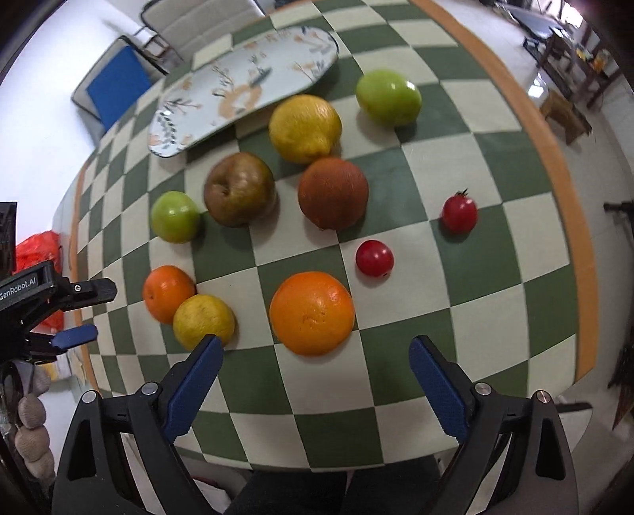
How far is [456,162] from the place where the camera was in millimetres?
193

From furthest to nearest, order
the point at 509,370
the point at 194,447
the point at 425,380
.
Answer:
the point at 194,447 → the point at 509,370 → the point at 425,380

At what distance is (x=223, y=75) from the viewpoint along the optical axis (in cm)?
26.0

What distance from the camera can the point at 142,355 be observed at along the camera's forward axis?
28.2 centimetres

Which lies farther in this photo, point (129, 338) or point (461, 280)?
point (129, 338)

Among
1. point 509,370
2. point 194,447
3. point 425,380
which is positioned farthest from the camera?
point 194,447

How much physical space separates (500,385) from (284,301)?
0.228 metres

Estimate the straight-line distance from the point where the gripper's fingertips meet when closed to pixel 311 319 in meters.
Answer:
0.051

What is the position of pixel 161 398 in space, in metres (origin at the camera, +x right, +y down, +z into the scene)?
(-0.053, 0.045, 0.064)

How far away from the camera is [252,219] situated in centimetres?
21.1

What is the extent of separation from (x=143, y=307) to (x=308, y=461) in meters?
0.295

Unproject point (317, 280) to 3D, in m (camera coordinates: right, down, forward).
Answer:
(0.002, 0.009, 0.188)

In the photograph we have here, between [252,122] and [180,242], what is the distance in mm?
165

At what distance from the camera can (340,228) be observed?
20.3 centimetres

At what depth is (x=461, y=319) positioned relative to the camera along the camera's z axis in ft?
0.616

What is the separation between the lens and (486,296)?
183mm

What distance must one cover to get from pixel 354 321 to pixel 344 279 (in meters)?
0.039

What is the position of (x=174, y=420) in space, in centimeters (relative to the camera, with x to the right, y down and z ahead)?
(-4.7, 5.1, 6.0)

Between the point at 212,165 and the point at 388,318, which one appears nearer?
the point at 388,318

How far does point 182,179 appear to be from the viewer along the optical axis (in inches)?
10.73

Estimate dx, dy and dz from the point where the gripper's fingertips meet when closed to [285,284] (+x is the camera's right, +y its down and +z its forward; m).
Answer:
(-0.025, -0.024, 0.063)

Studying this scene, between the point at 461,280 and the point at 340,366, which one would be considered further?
the point at 340,366

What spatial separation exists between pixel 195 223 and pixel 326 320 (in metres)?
0.177

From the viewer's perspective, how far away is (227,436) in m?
0.240

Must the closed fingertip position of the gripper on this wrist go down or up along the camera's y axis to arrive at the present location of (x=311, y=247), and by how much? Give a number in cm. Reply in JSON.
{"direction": "up", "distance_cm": 5.7}

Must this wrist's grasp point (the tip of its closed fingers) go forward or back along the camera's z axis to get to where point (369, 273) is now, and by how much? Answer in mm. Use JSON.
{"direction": "forward", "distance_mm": 68}
